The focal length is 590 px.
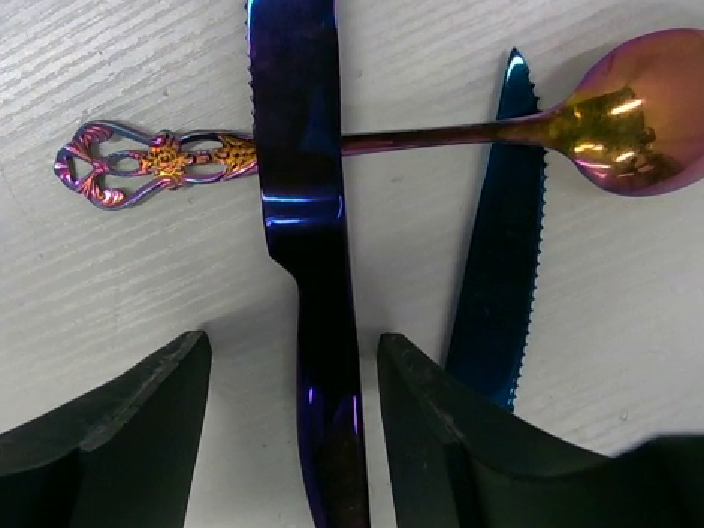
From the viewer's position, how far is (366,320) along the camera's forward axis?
0.15m

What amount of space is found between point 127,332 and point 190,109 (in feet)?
0.19

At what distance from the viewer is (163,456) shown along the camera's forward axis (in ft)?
0.33

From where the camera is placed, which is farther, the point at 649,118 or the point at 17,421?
the point at 17,421

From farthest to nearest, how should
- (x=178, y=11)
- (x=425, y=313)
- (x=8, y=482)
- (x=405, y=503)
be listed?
(x=425, y=313)
(x=178, y=11)
(x=405, y=503)
(x=8, y=482)

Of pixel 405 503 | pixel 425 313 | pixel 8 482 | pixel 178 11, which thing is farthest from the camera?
pixel 425 313

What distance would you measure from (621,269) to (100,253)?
128 mm

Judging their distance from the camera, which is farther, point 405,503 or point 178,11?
point 178,11

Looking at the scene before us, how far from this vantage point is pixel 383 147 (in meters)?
0.13

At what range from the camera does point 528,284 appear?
0.478ft

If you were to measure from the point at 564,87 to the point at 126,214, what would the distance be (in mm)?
105

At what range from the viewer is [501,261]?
14.4 centimetres

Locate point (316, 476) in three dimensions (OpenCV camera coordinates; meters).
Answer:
(-0.010, 0.057, 0.154)

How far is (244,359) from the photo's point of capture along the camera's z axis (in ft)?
0.49

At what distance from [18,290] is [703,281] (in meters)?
0.17

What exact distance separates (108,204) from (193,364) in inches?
1.70

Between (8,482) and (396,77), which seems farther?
(396,77)

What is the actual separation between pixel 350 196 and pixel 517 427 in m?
0.07

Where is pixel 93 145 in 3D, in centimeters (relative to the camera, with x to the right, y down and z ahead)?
(-5.9, -2.7, 13.0)

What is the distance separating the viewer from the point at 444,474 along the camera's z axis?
7.2 cm

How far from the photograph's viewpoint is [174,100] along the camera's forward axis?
13.0 centimetres

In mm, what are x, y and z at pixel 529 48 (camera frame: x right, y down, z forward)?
(39, -47, 132)

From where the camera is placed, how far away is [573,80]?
0.439 ft
